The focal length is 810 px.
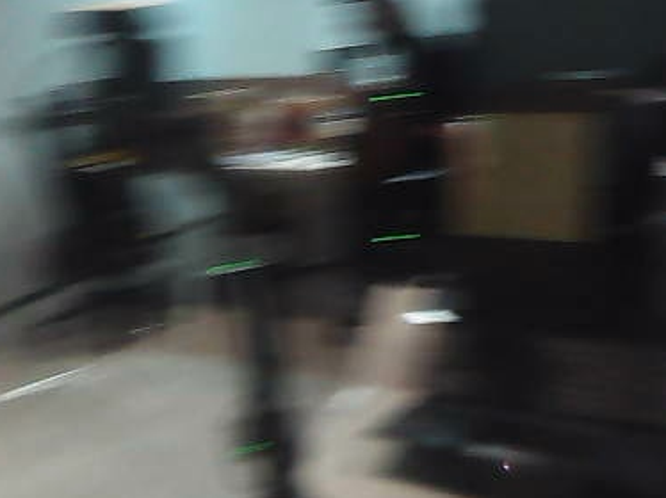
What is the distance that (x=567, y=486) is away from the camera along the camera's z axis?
3.625 feet

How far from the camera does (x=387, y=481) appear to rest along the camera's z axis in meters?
1.213

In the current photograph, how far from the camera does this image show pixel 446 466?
120.1cm

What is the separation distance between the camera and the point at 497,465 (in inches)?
42.21

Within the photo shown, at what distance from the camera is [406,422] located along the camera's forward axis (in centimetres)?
130.8
